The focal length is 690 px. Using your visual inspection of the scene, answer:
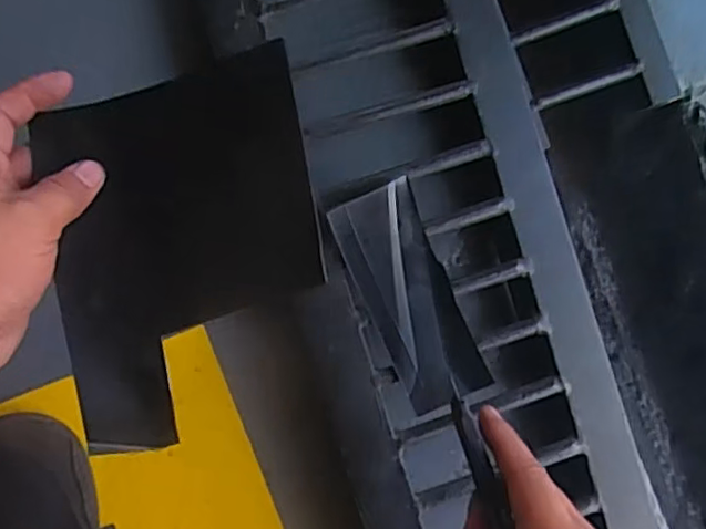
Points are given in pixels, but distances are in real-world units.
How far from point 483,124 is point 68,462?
13.63 inches

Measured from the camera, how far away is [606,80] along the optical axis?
51.9cm

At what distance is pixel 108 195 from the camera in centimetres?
35.5

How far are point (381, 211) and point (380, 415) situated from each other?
0.133 meters

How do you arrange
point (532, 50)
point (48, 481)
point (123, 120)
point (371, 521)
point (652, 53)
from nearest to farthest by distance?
point (123, 120), point (48, 481), point (371, 521), point (652, 53), point (532, 50)

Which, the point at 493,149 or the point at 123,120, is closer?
the point at 123,120

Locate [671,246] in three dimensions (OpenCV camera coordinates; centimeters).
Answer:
(26.4, -1.5, 59.4)

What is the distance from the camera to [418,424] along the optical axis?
453 millimetres

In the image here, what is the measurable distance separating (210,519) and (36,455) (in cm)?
12.8

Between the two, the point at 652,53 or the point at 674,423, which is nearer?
the point at 652,53

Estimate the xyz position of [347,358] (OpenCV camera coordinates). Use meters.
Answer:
(-0.004, 0.061, 0.449)

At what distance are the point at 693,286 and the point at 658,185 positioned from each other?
0.089m

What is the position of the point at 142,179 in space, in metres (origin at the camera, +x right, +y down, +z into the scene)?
(-0.110, -0.044, 0.354)

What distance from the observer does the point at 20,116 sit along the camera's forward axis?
1.112 ft

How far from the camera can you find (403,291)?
45.3 centimetres

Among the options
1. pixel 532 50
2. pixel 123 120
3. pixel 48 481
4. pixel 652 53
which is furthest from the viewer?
pixel 532 50

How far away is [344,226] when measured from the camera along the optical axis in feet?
1.448

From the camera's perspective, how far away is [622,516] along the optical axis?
0.487 meters

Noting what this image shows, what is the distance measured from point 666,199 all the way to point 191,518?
0.448 metres

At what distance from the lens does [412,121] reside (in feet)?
1.580

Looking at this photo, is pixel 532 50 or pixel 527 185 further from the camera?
pixel 532 50

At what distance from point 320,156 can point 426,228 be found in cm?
8.8

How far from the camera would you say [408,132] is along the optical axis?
1.582ft
